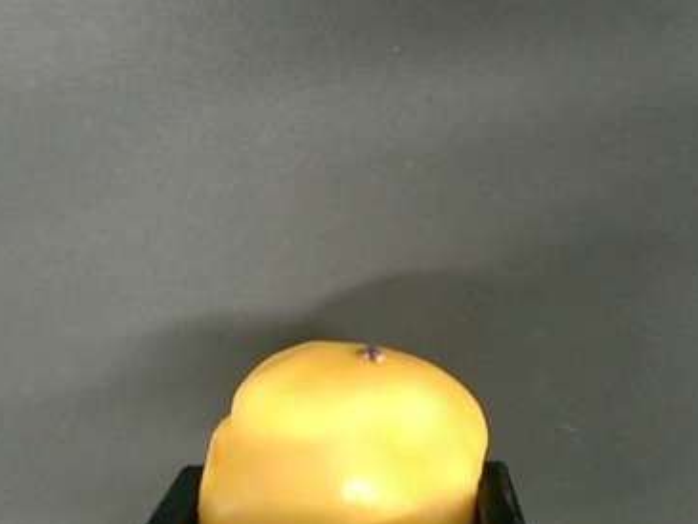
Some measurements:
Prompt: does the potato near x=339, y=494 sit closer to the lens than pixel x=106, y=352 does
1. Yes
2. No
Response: 1

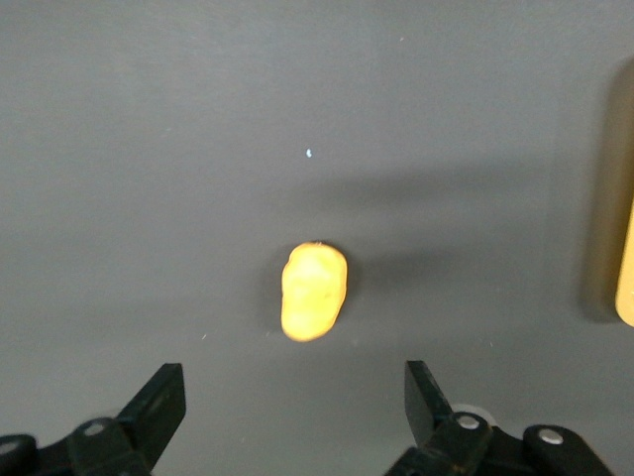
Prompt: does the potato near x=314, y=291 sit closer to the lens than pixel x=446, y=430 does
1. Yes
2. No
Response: 2

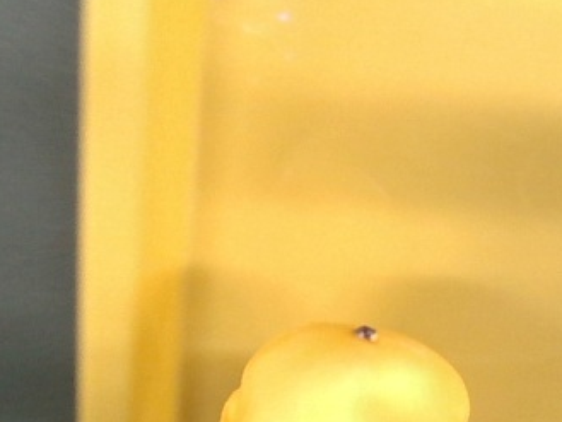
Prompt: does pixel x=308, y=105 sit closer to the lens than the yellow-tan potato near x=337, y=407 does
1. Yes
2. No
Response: 2

